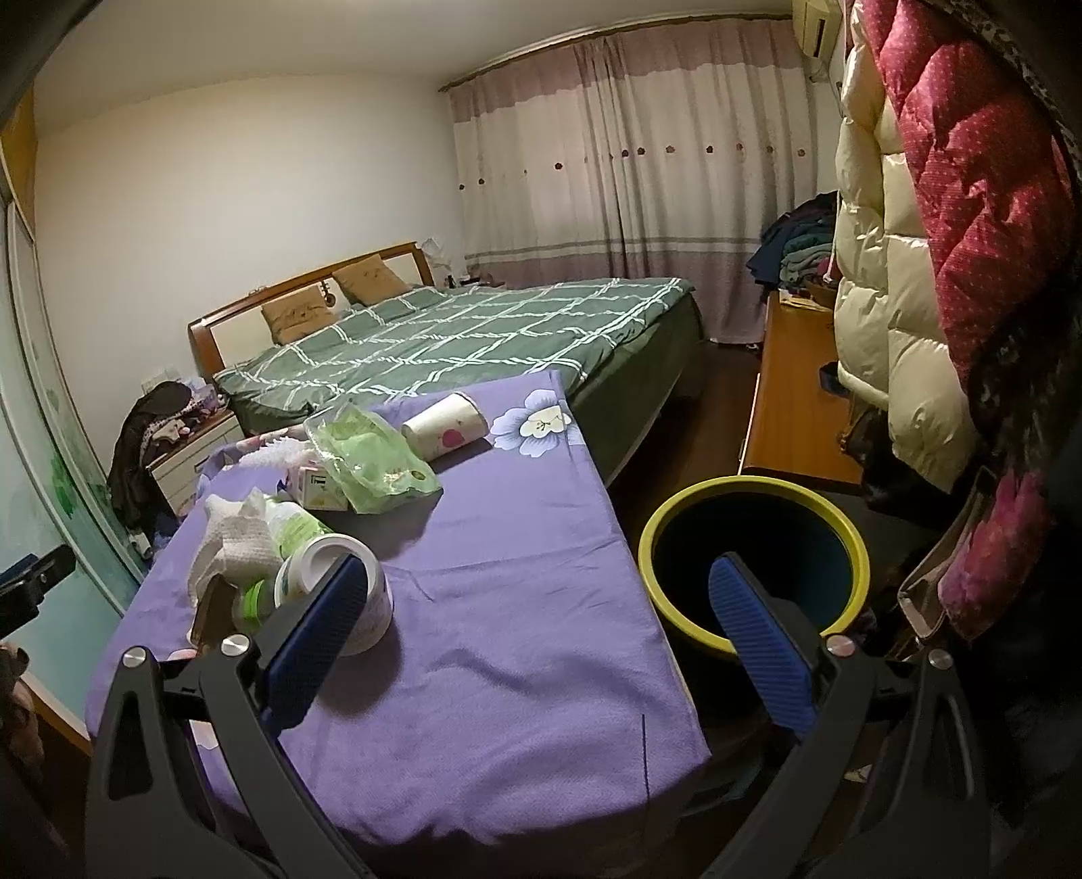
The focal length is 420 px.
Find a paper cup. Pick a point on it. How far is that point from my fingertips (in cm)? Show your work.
Where the fingertips would meet: at (539, 556), depth ≈ 12.9 cm
Paper cup: at (452, 422), depth ≈ 47.1 cm
Ahead = object depth - fingertip depth = 47.1 - 12.9 = 34.2 cm
Right of the fingertips ≈ -9.7 cm
Down from the fingertips ≈ -5.8 cm
Distance = sqrt(ahead^2 + right^2 + down^2) = sqrt(34.2^2 + (-9.7)^2 + (-5.8)^2) = 36.0 cm
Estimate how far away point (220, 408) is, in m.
1.761
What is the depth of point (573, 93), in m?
2.314
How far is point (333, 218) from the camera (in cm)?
236.7
